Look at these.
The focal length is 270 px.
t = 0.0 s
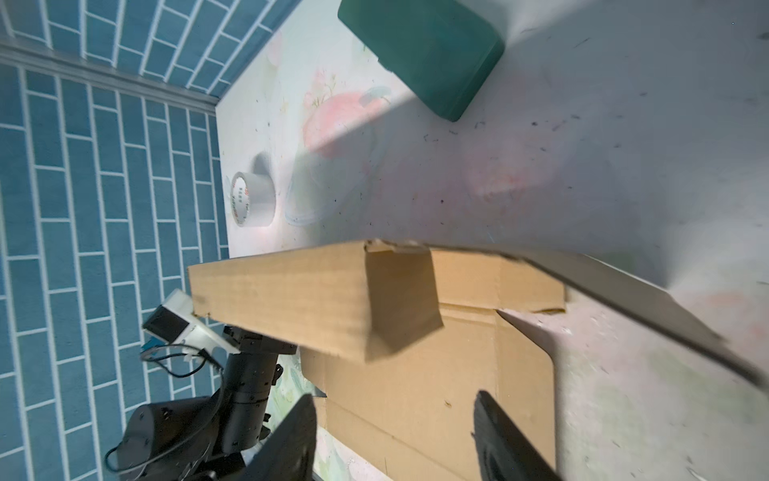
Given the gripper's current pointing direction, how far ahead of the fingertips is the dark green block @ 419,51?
Moving straight along its axis, the tool tip reaches the level of the dark green block @ 419,51 after 23.2 cm.
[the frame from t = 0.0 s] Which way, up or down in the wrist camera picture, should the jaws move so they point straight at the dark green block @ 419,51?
To line up on the dark green block @ 419,51, the camera view shows the gripper should go up.
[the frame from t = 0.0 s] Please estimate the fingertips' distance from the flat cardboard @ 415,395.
The flat cardboard @ 415,395 lies roughly 23.3 cm from the fingertips.
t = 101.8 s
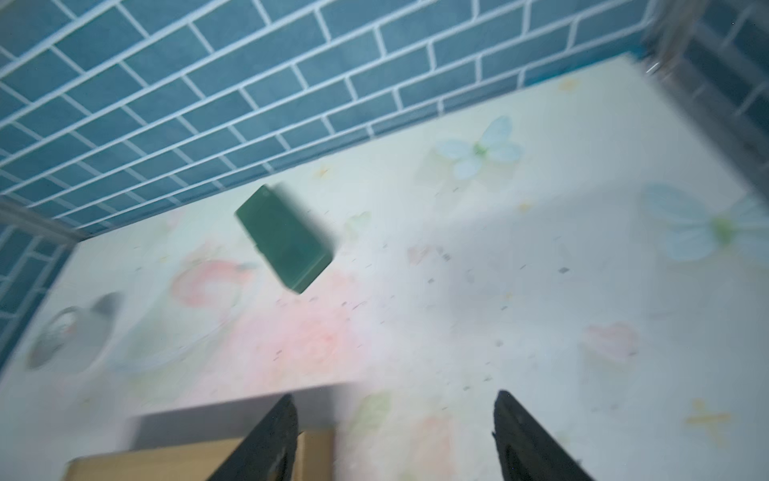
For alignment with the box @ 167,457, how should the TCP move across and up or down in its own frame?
In the plane at right angles to the fingers, the tool must move to align with the box @ 167,457 by 20.3 cm to the left and 18.0 cm down.
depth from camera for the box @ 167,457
Measured from the camera, the box @ 167,457 is 24.6 cm away.
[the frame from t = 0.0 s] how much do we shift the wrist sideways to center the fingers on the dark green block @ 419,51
The left-right offset of the dark green block @ 419,51 with respect to the end effector is 2.9 cm to the right.
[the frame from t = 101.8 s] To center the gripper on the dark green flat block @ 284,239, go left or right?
Relative to the end effector, the dark green flat block @ 284,239 falls on the left.
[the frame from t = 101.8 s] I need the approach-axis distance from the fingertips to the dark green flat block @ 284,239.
The approach-axis offset between the TCP and the dark green flat block @ 284,239 is 28.4 cm.
